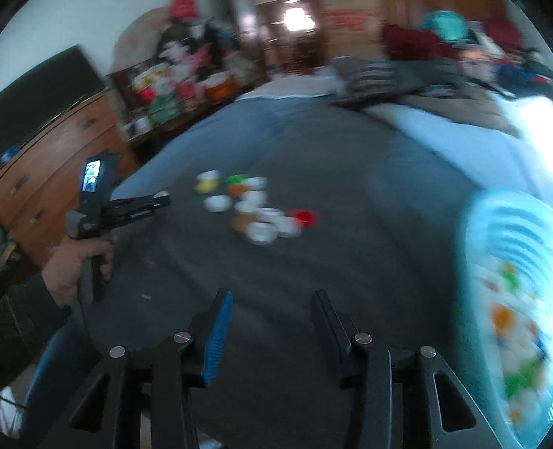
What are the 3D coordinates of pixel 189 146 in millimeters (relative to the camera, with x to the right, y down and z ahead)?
(-247, -226, 589)

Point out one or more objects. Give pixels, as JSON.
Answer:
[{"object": "light blue slatted basket", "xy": [508, 221]}]

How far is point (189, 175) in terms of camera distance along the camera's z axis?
1.544ft

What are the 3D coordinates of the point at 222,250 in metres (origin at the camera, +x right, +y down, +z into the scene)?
(-0.073, 0.035, 0.300)

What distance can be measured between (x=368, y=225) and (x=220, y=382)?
10.78 inches

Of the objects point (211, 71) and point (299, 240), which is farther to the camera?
point (211, 71)

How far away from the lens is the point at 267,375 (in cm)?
17.9

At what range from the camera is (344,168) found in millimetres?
419

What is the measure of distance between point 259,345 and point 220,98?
5.686 feet

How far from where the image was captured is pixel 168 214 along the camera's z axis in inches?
14.84

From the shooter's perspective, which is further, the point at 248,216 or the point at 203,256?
the point at 248,216

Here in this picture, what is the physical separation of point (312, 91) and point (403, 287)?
3.013 ft

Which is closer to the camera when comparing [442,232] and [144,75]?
[442,232]

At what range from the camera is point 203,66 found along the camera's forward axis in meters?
1.415

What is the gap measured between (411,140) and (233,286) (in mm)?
572

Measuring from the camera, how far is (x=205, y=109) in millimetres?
1412

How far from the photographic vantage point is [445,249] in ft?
0.849

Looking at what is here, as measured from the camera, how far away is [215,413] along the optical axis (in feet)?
0.501
